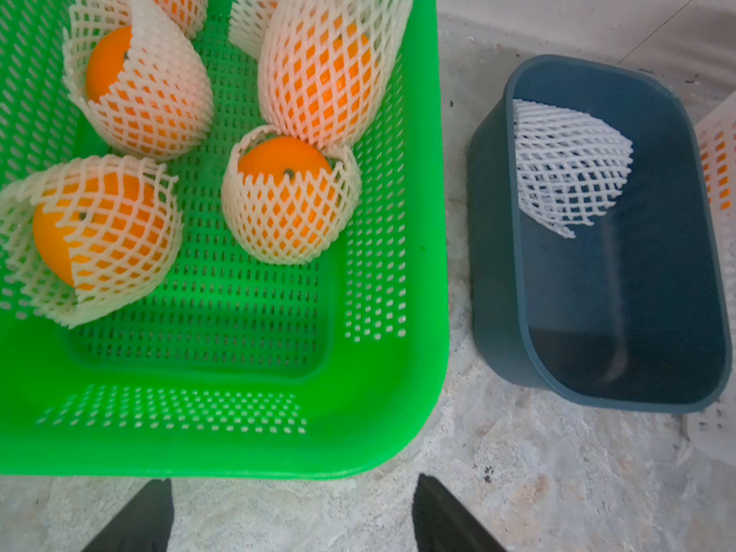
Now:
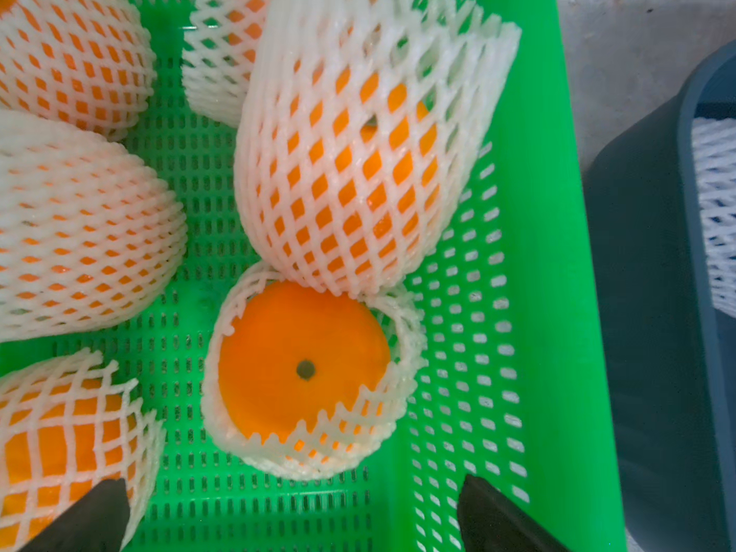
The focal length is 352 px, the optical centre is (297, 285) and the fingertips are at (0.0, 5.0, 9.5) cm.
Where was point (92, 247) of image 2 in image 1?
[166, 86]
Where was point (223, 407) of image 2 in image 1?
[238, 172]
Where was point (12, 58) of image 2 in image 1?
out of view
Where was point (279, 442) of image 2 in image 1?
[274, 184]
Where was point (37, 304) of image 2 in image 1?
[130, 106]
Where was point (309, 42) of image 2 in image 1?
out of view
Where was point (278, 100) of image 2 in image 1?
[290, 25]
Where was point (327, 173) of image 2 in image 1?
[315, 64]
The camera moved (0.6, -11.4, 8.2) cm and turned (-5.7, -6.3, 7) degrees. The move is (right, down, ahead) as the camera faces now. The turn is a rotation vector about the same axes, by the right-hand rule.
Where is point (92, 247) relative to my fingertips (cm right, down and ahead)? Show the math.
In image 1: (166, 86)
Lens distortion: small, but non-square pixels can throw off triangulation
Estimated depth ≈ 12.7 cm
Right of the camera = (x − centre x) × depth ÷ focal length = (92 − 297) × 12.7 ÷ 352 = -7.4 cm
Down from the camera = (y − centre y) × depth ÷ focal length = (247 − 285) × 12.7 ÷ 352 = -1.4 cm
From the fingertips = (right, down, depth) − fingertips = (-7.4, -1.4, 12.7) − (0.0, 5.0, 9.5) = (-7.4, -6.4, 3.2) cm
Is that point where the fingertips would close? no
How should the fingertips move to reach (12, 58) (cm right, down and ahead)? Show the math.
In image 1: out of view, so can't triangulate
Estimated depth ≈ 13.0 cm
Right of the camera ≈ -10.5 cm
Down from the camera ≈ -7.9 cm
From the fingertips = (right, down, depth) − fingertips = (-10.5, -7.9, 13.0) − (0.0, 5.0, 9.5) = (-10.5, -12.9, 3.5) cm
Is that point where the fingertips would close? no
